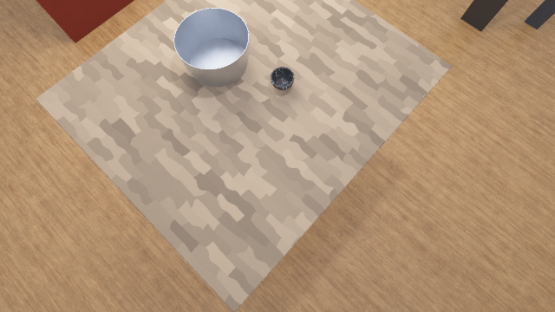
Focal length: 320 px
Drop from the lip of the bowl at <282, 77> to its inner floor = 4 cm
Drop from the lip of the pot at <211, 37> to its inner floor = 13 cm
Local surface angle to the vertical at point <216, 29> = 9°
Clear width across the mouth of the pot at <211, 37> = 24 cm
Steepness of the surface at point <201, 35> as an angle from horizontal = 80°
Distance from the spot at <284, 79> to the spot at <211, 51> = 29 cm
